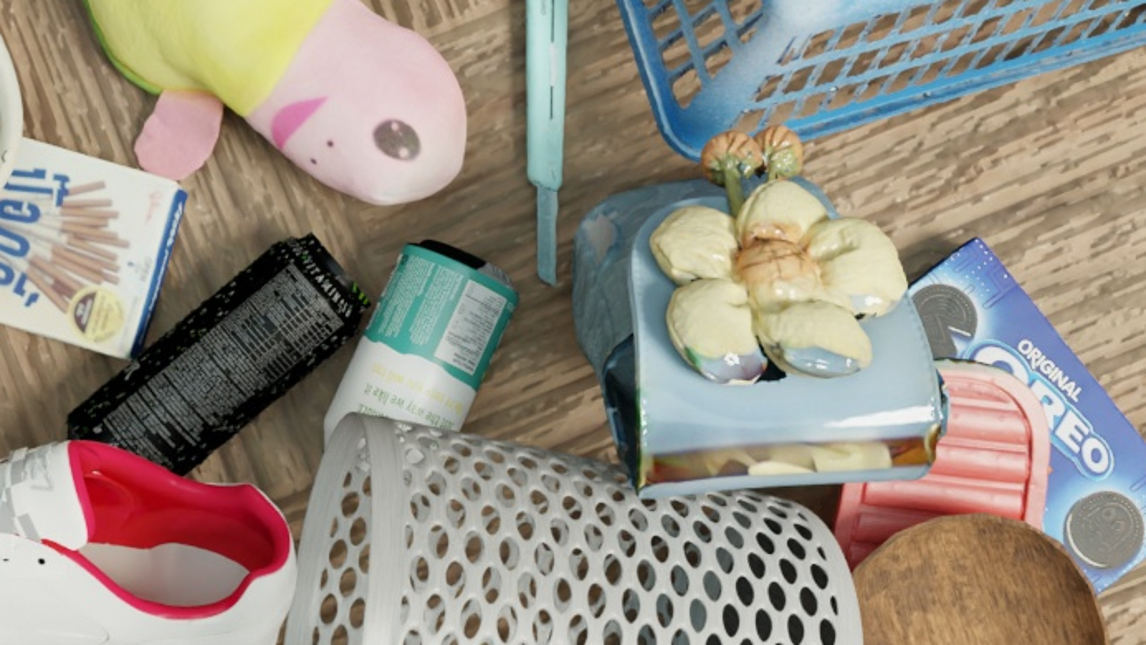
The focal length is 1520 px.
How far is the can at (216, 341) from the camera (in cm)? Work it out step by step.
Opposite edges: (71, 439), (316, 239)
Real size ≈ 13.5 cm
Size in pixels = √((316 - 71)² + (439 - 239)²) = 316 px
Depth = focal length · real size / size in pixels = 1520 · 13.5 / 316 = 64.9 cm
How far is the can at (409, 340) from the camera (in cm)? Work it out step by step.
Opposite edges: (415, 242), (327, 436)
Real size ≈ 9.1 cm
Size in pixels = √((415 - 327)² + (436 - 242)²) = 213 px
Depth = focal length · real size / size in pixels = 1520 · 9.1 / 213 = 64.9 cm
